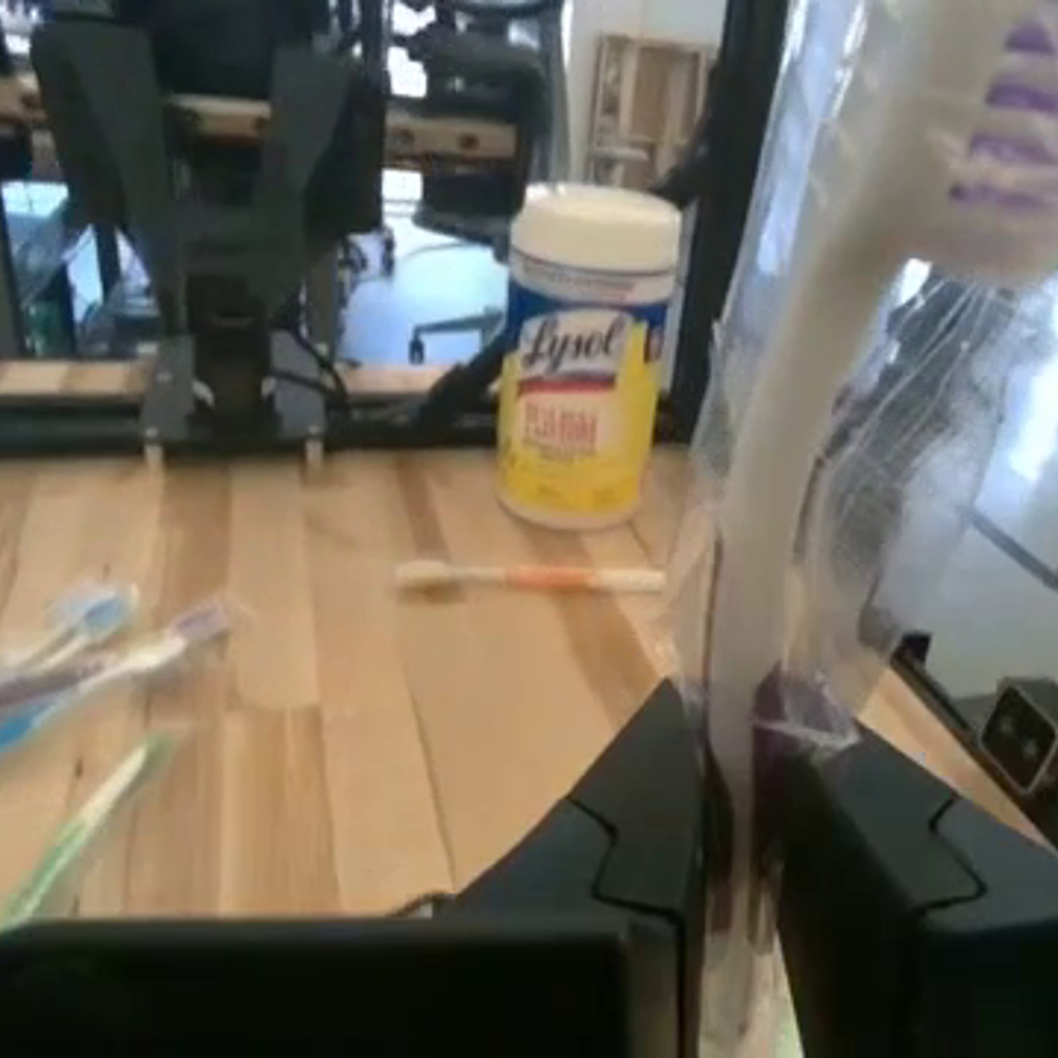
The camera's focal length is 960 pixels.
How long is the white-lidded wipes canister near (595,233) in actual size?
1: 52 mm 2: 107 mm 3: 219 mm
3

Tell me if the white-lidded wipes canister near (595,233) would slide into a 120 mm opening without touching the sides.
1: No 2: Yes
2

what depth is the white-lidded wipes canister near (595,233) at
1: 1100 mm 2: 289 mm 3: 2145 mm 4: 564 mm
4

